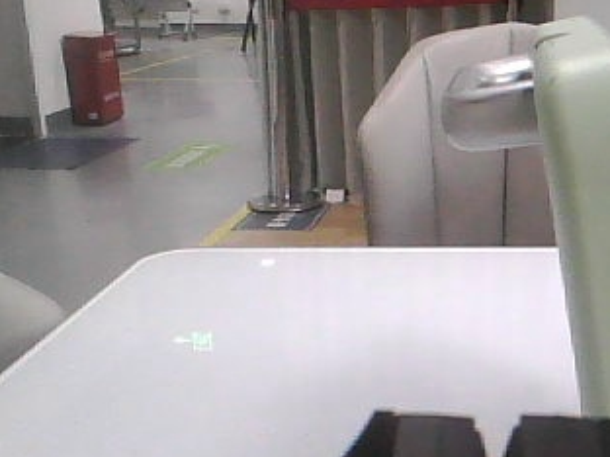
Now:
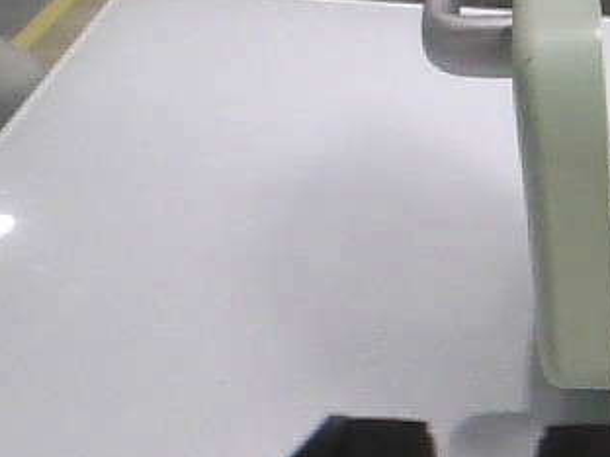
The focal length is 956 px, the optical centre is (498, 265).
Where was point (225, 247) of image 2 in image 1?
[241, 444]
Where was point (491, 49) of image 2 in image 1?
[513, 116]
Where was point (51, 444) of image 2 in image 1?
out of view
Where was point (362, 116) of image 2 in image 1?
[387, 332]
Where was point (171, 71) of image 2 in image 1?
[196, 308]
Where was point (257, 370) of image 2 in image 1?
out of view
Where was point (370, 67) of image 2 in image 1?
[394, 295]
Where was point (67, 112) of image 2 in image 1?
[88, 343]
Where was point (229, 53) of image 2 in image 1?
[255, 292]
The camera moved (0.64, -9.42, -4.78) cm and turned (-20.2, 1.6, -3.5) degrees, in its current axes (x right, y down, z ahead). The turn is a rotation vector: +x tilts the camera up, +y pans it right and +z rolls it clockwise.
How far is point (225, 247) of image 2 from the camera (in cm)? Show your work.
Match in image 1: (241, 444)
Lens distortion: small
Corrected for the turn = (241, 444) rotated by (20.2, -1.6, 3.5) degrees = (212, 87)
Disparity in y = 87 - 247 = -160 px
Pixels from centre = 87 - 265 = -178 px
Depth = (focal length × move down - pixels from centre × move ahead) / disparity = (956 × (-9.42) - (-178) × (-4.78)) / (-160) = (-9005.52 - 850.84) / (-160) = -9856.36 / (-160) = 61.6 cm
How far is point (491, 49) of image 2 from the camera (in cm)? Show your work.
Match in image 1: (513, 116)
Lens distortion: small
Corrected for the turn = (513, 116) rotated by (20.2, -1.6, 3.5) degrees = (508, -265)
Disparity in y = -265 - 49 = -314 px
Pixels from centre = -265 - 265 = -530 px
Depth = (focal length × move down - pixels from centre × move ahead) / disparity = (956 × (-9.42) - (-530) × (-4.78)) / (-314) = (-9005.52 - 2533.4) / (-314) = -11538.92 / (-314) = 36.7 cm
